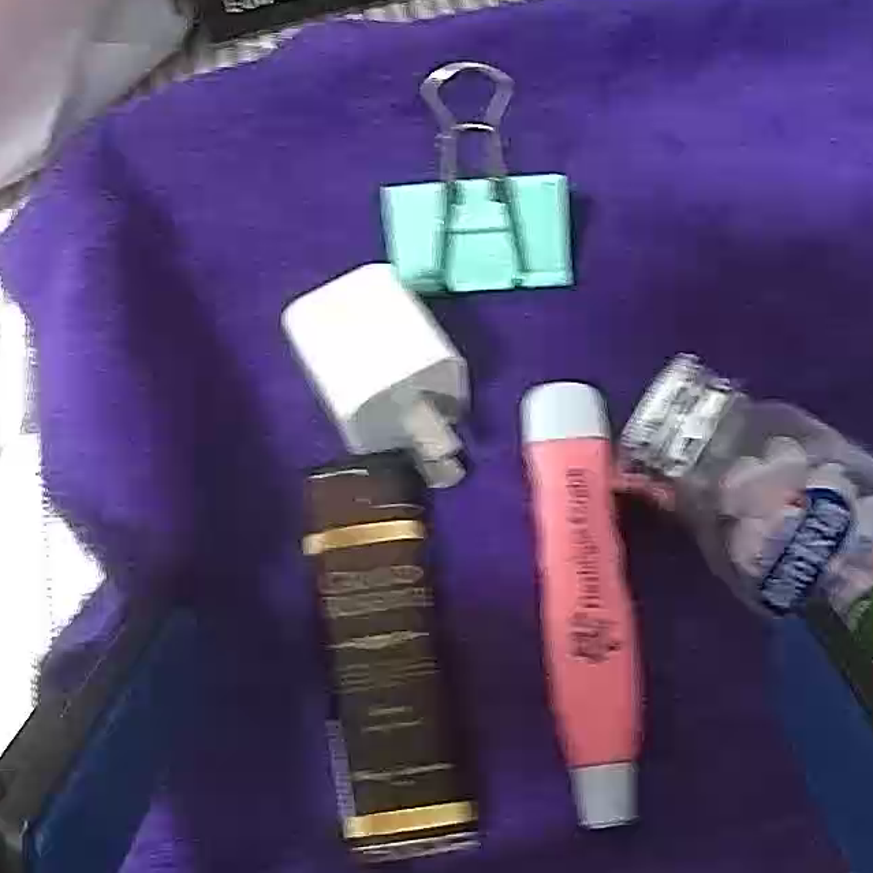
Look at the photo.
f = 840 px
> A curtain is raised over the photo from its bottom edge. Which of the pink tube located at (581,600) or the white charger gets covered first?
The pink tube
> If a vertical line swept across the image from right to left, which would it hit last: the pink tube located at (581,600) or the white charger?
The white charger
> If this photo were flipped vertically, which side of the white charger would the pink tube located at (581,600) appear on, left or right?
Right
> Say someone nudges the purple cloth located at (775,79) straight toward the middle of the picture. Would it slide left or right?
Left
> In normalised coordinates running from -1 at the right edge to +1 at the left edge, is the purple cloth located at (775,79)'s horizontal coordinate negative or positive?
Negative
